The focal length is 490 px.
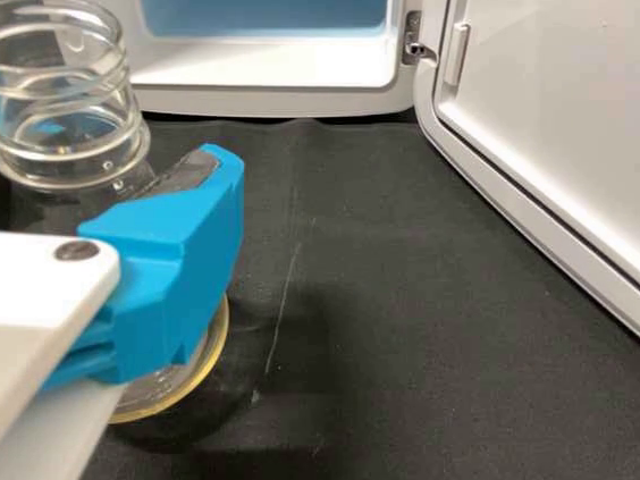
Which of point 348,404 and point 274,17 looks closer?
point 348,404

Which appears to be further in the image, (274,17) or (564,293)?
(274,17)

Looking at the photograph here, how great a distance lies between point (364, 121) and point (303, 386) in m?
0.224

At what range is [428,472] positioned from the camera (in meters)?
0.189

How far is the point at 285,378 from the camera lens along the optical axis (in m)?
0.220

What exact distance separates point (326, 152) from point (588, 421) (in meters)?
0.224

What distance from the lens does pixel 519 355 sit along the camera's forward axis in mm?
225

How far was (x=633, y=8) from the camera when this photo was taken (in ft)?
0.622

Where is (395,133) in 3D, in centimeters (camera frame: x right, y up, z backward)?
(5.5, 7.8, -36.2)

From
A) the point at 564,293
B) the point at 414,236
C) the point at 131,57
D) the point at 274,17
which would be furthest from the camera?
the point at 274,17

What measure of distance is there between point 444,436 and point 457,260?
0.328 feet

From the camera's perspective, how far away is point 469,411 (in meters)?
0.206

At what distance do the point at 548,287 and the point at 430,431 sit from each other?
103mm

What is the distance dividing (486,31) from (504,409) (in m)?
0.193

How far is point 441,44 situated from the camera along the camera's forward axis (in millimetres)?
302

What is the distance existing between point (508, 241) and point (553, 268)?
0.027 metres

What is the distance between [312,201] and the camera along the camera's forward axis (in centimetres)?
30.9

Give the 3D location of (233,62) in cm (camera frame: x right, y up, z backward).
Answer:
(-6.9, 14.0, -39.3)

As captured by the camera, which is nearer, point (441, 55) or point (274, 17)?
point (441, 55)

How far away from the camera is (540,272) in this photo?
0.259 meters

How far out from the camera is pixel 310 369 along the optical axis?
0.223m

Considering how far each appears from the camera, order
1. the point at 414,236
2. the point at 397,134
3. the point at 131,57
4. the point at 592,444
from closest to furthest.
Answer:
the point at 592,444 → the point at 414,236 → the point at 397,134 → the point at 131,57

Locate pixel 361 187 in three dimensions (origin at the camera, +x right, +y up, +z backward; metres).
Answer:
(0.027, 0.034, -0.317)
